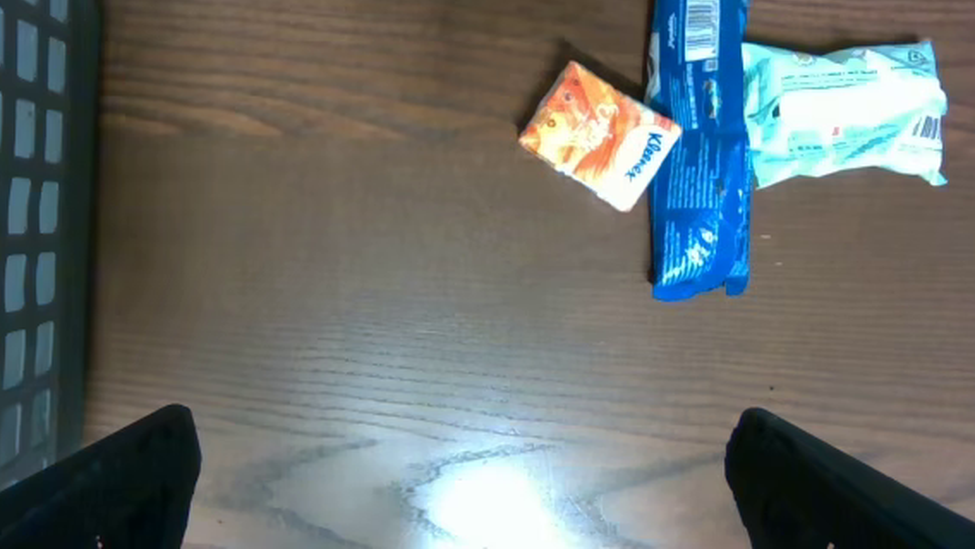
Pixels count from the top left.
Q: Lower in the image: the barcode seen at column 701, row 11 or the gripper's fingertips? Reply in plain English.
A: In the image, the gripper's fingertips appear lower than the barcode seen at column 701, row 11.
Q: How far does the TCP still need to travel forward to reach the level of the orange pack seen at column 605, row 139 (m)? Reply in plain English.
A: Only counting the approach direction, the orange pack seen at column 605, row 139 is forward of the fingertip plane by 0.221 meters.
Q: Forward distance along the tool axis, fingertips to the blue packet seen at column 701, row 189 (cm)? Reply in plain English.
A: Along the gripper's pointing direction, the blue packet seen at column 701, row 189 lies ahead of the fingertips by 20.9 centimeters.
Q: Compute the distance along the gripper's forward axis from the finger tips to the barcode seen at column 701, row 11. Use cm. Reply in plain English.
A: To be level with the barcode seen at column 701, row 11, the gripper must still advance 25.0 centimeters.
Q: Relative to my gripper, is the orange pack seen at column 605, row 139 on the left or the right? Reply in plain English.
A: To grasp the orange pack seen at column 605, row 139, the jaws have to slide right.
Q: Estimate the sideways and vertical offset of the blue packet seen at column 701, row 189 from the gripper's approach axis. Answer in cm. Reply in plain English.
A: The alignment correction needed for the blue packet seen at column 701, row 189 in the tool frame is 12.9 centimeters to the right and 3.4 centimeters down.
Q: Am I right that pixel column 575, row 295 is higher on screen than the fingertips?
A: Yes.
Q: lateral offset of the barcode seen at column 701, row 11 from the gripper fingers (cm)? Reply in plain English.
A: Seen from the wrist camera, the barcode seen at column 701, row 11 is offset from the fingertips by 12.9 centimeters to the right.
